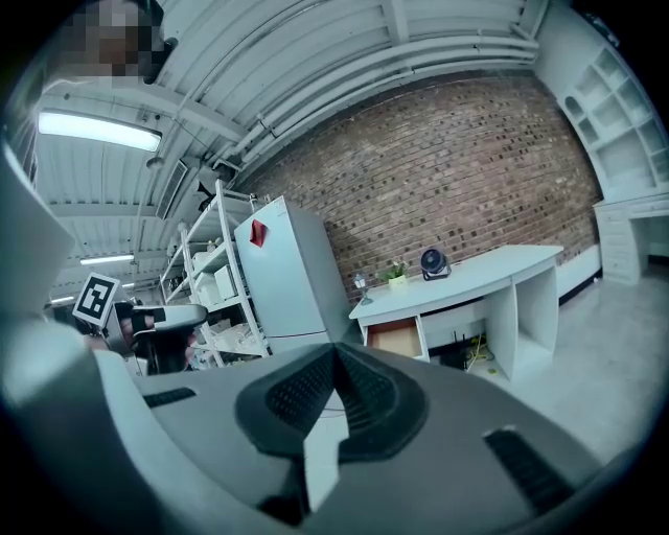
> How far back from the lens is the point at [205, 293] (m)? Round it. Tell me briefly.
1.3 metres from the camera.
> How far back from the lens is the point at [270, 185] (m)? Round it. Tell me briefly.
1.6 metres from the camera.
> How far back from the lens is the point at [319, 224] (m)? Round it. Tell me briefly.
1.3 metres from the camera.
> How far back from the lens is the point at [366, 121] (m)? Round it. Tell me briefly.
1.2 metres from the camera.
